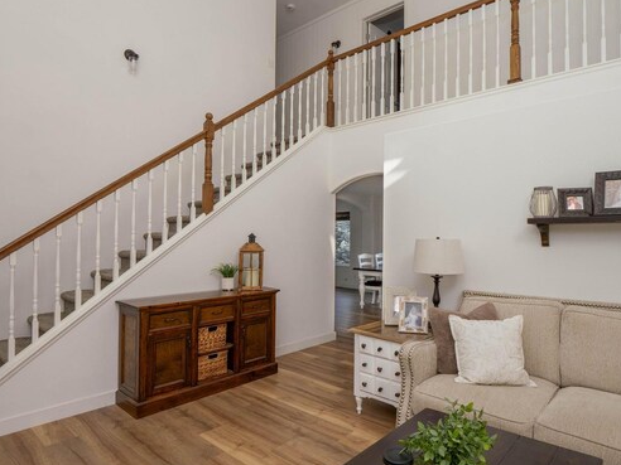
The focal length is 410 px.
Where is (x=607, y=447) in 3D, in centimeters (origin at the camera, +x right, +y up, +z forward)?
(138, -100, 177)

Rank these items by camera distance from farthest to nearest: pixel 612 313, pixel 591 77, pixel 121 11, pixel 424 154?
pixel 121 11
pixel 424 154
pixel 591 77
pixel 612 313

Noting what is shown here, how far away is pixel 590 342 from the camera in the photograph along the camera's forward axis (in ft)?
8.16

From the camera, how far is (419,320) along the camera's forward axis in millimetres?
3240

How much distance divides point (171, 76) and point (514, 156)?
4.18 m

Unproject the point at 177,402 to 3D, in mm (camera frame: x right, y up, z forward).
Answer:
(-1112, -1441, 3523)

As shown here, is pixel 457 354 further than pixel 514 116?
No

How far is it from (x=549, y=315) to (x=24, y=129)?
4.91 metres

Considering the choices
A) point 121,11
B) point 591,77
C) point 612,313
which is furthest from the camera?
point 121,11

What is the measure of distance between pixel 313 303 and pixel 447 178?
2.51m

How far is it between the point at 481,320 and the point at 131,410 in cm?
280

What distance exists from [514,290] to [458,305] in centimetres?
48

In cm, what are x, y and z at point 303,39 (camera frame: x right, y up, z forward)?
(-11, 371, 788)

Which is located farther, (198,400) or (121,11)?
(121,11)

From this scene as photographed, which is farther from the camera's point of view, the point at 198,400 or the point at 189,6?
the point at 189,6

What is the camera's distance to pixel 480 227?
3.48 meters

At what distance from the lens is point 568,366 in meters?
2.54

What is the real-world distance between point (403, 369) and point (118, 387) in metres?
2.50

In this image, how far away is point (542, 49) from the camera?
471cm

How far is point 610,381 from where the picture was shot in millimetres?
2345

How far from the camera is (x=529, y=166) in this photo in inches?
126

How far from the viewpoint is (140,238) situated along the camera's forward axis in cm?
476

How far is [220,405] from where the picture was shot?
11.6 feet
